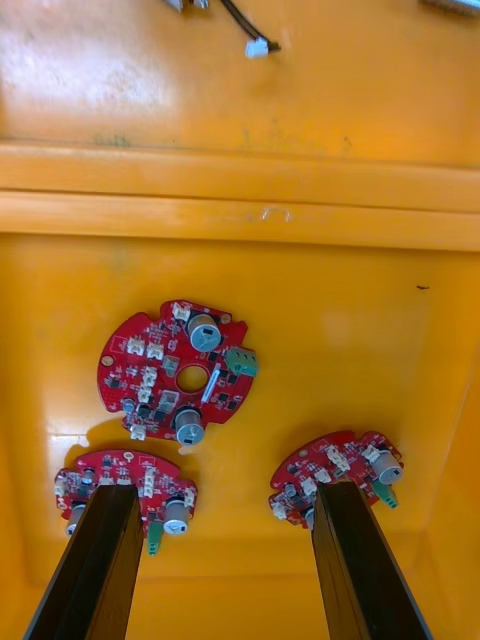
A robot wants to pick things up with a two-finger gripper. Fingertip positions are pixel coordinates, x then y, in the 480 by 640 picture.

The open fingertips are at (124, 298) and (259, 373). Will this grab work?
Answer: Yes

